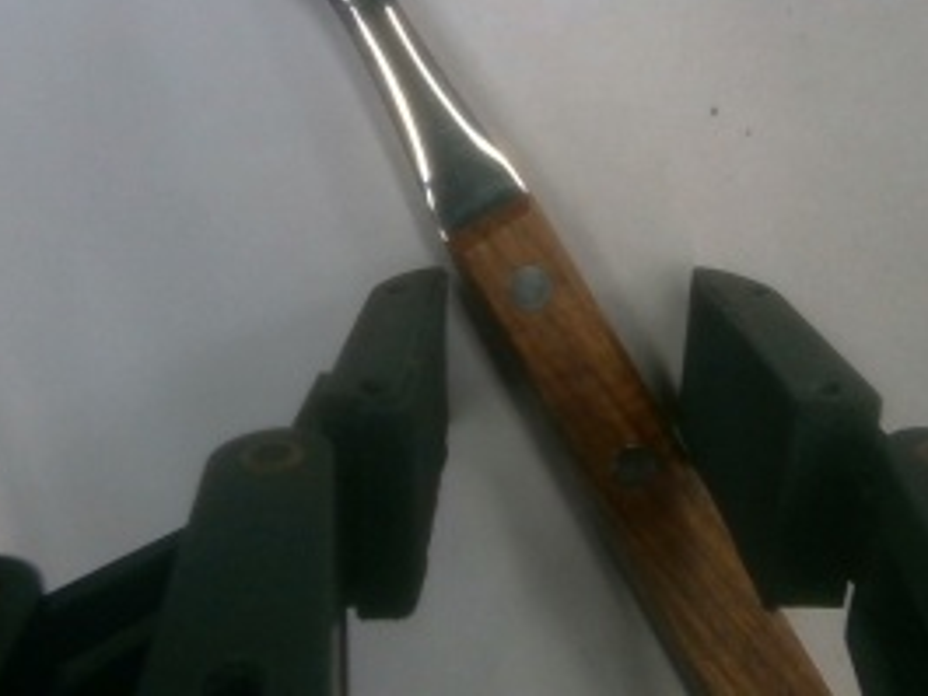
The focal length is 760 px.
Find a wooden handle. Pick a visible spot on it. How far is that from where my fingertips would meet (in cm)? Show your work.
Where the fingertips would meet: at (559, 334), depth ≈ 11.2 cm
Wooden handle: at (730, 641), depth ≈ 10.1 cm
Ahead = object depth - fingertip depth = 10.1 - 11.2 = -1.1 cm
Right of the fingertips ≈ 2.2 cm
Down from the fingertips ≈ 4.0 cm
Distance = sqrt(ahead^2 + right^2 + down^2) = sqrt((-1.1)^2 + 2.2^2 + 4.0^2) = 4.7 cm
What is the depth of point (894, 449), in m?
0.065
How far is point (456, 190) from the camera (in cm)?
10.2
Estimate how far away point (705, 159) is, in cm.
10.9
